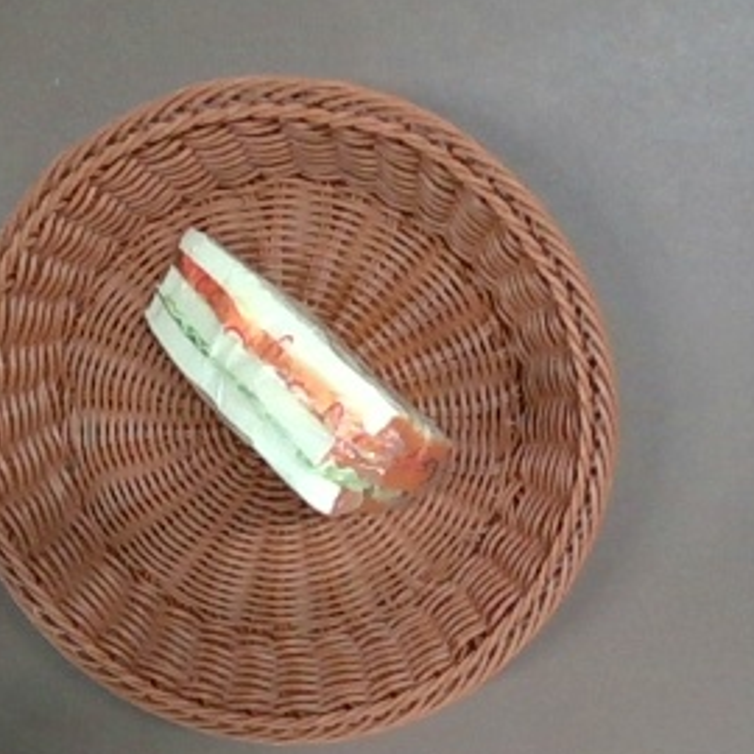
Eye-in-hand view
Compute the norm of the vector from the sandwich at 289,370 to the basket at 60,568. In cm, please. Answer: 17 centimeters.
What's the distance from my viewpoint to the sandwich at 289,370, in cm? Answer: 42 centimeters.
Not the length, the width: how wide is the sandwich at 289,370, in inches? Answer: 2 inches.
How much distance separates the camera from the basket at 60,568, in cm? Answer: 51 centimeters.
